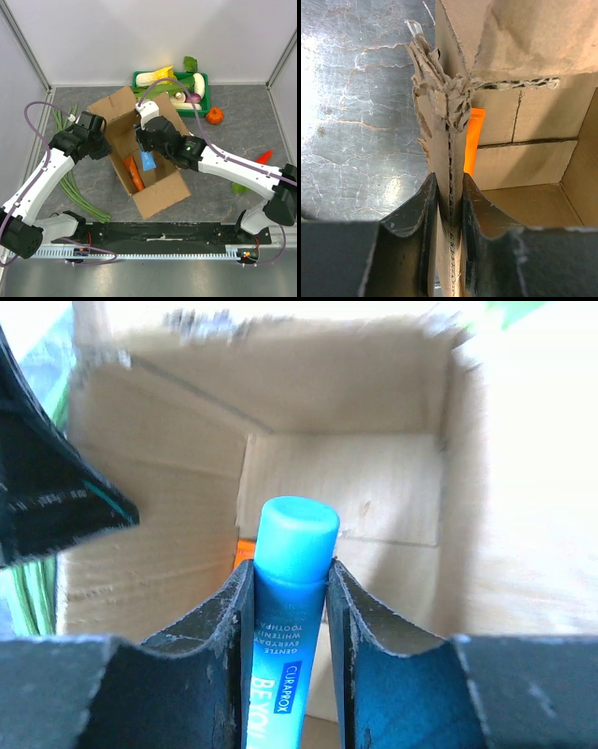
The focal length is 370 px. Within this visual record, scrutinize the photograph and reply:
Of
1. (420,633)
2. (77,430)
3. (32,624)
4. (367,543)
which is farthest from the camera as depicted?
(32,624)

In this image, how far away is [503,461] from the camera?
0.502 ft

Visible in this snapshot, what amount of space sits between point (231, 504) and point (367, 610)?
25.0cm

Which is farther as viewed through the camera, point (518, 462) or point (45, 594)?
point (45, 594)

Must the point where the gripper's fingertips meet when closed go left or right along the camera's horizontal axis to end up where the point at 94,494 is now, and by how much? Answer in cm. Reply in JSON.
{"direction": "left", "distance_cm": 10.2}

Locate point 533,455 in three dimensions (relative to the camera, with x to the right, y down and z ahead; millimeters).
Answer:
(97, -29, 149)

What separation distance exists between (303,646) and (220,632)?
6.8 centimetres

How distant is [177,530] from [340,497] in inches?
5.25

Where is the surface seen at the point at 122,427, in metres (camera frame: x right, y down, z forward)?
(-0.102, -0.057, 0.211)

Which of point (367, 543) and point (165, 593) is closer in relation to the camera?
point (165, 593)

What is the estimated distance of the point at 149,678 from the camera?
0.04m

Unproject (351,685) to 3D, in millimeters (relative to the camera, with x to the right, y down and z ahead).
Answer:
(11, 34, 78)

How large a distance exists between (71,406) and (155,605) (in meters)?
0.14

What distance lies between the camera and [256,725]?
15.2 centimetres

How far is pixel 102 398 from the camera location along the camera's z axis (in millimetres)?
198

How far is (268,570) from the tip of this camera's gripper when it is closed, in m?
0.02

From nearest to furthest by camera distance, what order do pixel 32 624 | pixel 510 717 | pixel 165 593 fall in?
1. pixel 510 717
2. pixel 165 593
3. pixel 32 624

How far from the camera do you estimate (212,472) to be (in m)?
0.29

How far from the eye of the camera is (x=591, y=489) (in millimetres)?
141

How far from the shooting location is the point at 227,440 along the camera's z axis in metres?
0.30

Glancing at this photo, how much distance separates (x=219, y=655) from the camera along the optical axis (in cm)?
6.2

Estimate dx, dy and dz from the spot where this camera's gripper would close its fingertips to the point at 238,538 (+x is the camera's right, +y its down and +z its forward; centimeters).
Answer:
(-5.2, -0.6, 19.3)

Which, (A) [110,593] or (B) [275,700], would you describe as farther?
(A) [110,593]

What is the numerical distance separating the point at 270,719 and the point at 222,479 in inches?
7.99

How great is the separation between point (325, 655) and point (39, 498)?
25.0 centimetres

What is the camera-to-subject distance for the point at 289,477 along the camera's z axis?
12.70 inches

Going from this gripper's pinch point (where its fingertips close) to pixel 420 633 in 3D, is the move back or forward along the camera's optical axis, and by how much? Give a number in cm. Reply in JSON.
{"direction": "back", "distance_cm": 7.1}
